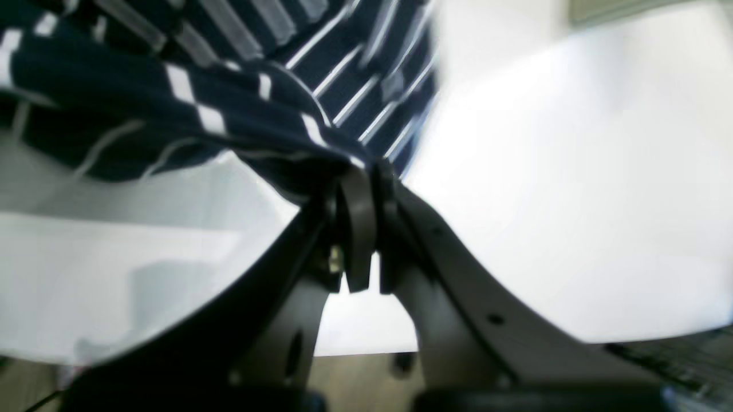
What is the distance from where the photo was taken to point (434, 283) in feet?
0.220

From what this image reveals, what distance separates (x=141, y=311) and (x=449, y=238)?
0.723ft

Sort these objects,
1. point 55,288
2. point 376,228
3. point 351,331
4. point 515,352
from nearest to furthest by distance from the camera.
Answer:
point 515,352 → point 376,228 → point 55,288 → point 351,331

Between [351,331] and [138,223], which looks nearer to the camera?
[138,223]

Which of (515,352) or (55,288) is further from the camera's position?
(55,288)

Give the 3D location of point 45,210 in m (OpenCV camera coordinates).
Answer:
(-0.185, 0.002, 0.178)

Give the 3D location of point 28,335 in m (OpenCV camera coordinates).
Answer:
(-0.198, 0.075, 0.179)

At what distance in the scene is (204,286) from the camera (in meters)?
0.223

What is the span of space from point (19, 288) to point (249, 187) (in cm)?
13.9

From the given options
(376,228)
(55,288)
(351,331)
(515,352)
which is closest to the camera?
(515,352)

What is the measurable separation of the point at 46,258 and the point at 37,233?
15 millimetres

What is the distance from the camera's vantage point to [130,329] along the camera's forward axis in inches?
8.00

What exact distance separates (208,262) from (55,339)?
0.303 ft

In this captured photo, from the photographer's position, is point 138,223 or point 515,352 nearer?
point 515,352

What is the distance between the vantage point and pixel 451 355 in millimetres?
64

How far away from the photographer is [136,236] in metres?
0.201

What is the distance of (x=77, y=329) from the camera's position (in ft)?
0.622

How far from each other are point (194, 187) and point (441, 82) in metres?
0.243

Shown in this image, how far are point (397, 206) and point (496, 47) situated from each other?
346mm

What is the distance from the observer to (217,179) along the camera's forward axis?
8.67 inches

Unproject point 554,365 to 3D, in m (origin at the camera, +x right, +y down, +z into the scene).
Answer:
(0.028, 0.024, 0.047)

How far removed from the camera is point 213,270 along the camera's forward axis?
0.225 metres

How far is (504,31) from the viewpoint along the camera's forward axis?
14.05 inches
